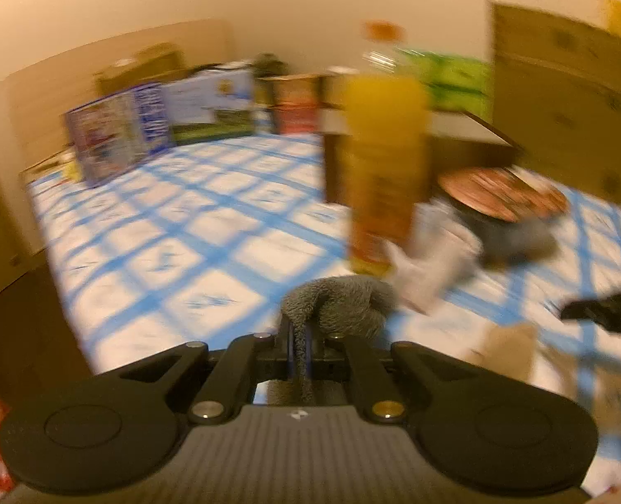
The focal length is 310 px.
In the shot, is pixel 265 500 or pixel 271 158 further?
pixel 271 158

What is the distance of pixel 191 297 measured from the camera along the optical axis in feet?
1.080

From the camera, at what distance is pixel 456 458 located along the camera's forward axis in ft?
0.140

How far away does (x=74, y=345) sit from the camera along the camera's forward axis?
95.3 centimetres

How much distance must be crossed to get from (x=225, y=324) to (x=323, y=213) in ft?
0.774

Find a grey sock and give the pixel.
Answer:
(340, 311)

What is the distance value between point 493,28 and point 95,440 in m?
0.805

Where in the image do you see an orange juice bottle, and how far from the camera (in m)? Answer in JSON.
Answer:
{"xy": [383, 167], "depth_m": 0.270}

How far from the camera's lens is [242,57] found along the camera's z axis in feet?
5.216

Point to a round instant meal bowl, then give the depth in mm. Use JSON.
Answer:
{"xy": [503, 194], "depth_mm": 323}

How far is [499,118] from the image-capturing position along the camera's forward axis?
57.1cm

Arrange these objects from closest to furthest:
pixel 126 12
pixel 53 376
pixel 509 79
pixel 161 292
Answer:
pixel 161 292, pixel 509 79, pixel 53 376, pixel 126 12

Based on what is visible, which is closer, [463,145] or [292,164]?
[463,145]

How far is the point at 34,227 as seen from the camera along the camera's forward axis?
3.698 ft

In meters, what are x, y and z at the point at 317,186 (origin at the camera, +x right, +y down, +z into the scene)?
(0.013, -0.116, 0.539)

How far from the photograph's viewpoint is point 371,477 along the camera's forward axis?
0.042m

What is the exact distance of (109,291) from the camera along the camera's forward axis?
1.106ft

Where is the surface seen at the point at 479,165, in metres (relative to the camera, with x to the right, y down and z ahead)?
(0.266, -0.133, 0.416)

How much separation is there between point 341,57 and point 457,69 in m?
0.870

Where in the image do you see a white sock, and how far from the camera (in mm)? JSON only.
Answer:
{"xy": [426, 266], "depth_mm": 305}

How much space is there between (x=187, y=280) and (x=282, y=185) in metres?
0.274
